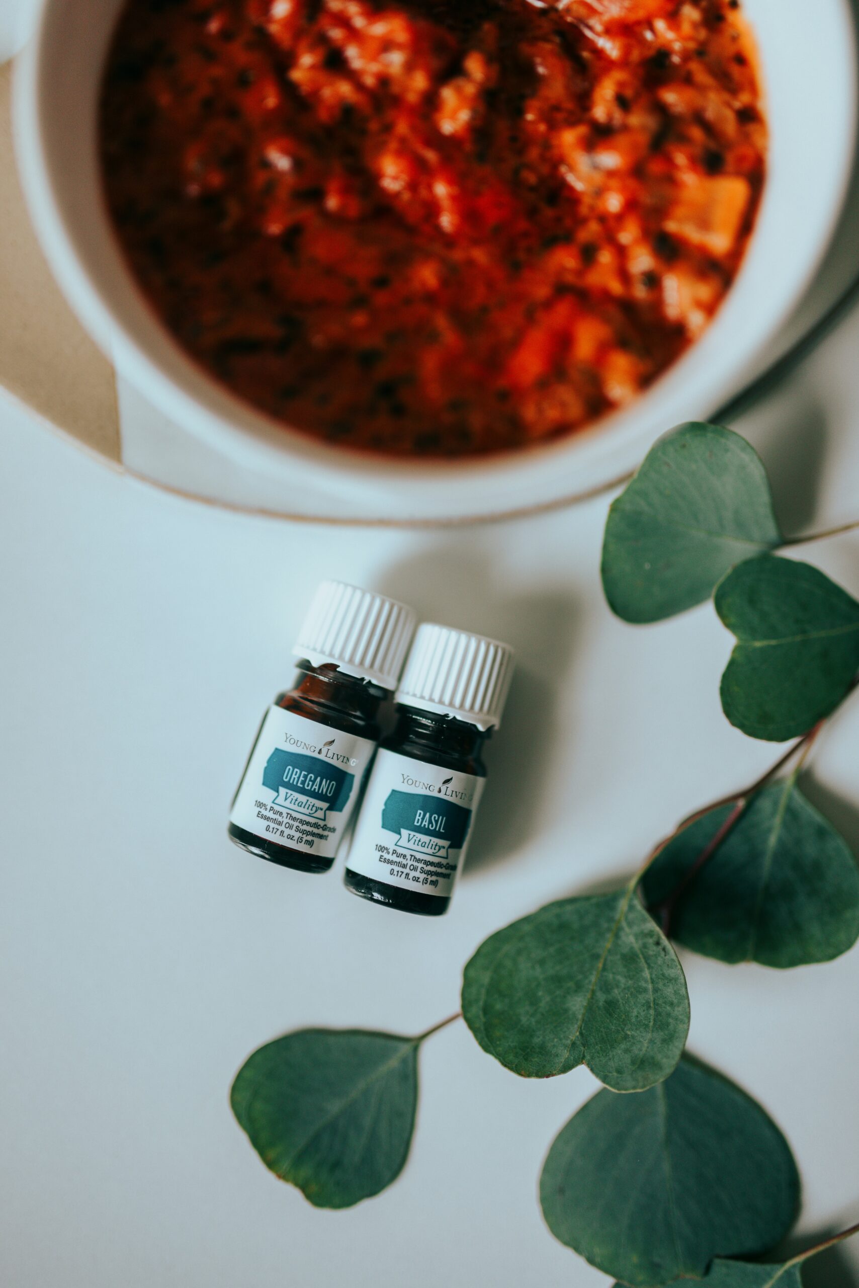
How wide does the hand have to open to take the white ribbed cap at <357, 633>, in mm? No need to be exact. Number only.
20
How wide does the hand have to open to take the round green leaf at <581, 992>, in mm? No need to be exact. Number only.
43
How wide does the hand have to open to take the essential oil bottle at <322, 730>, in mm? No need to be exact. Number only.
21
